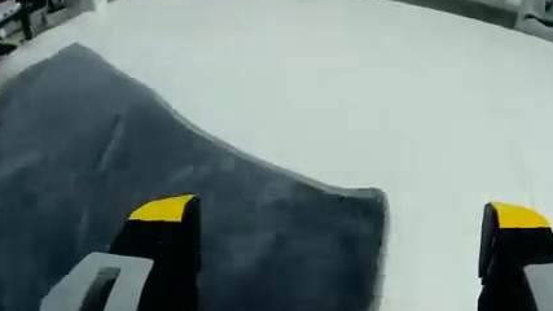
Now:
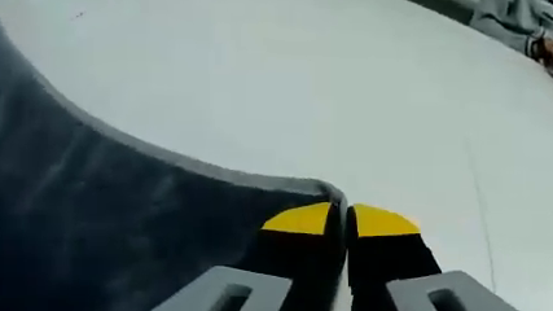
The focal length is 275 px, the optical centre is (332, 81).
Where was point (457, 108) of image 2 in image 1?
[500, 94]
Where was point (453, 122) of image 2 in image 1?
[497, 103]
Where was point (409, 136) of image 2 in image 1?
[465, 113]
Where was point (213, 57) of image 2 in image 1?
[321, 74]
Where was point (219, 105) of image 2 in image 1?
[337, 102]
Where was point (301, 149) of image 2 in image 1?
[395, 122]
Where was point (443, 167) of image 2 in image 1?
[490, 131]
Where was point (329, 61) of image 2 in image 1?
[402, 70]
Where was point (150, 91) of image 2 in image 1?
[285, 97]
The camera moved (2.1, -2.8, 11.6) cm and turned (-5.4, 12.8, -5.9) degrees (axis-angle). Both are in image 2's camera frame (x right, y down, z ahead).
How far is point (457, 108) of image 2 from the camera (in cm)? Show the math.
Match in image 1: (500, 94)
Lens distortion: too large to triangulate
Depth by eye: about 30.9 cm
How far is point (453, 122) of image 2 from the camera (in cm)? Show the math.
Match in image 1: (497, 103)
Lens distortion: too large to triangulate
Depth by eye: about 28.0 cm
